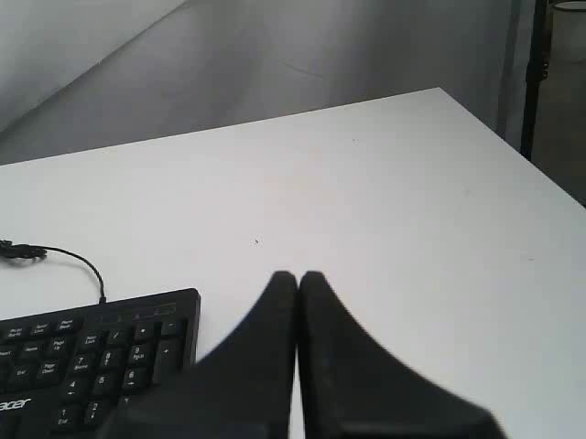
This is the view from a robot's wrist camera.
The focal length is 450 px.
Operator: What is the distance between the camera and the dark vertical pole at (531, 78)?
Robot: about 85.8 centimeters
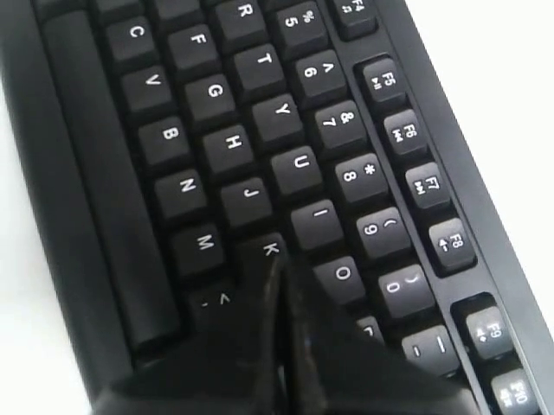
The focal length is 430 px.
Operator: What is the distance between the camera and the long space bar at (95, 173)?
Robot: about 14.1 centimeters
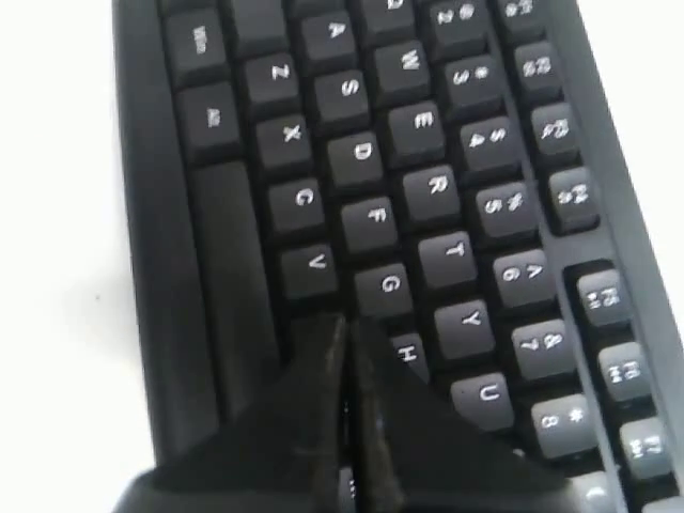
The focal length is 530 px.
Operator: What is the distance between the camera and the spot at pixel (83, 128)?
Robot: about 17.3 centimeters
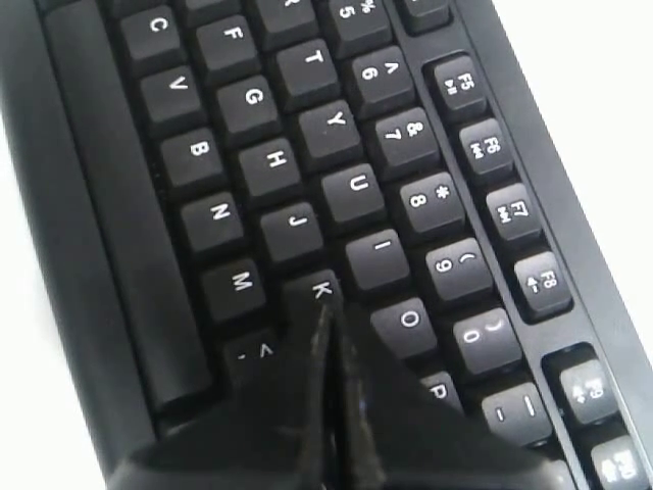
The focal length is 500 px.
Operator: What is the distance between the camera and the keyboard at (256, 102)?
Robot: about 13.9 centimeters
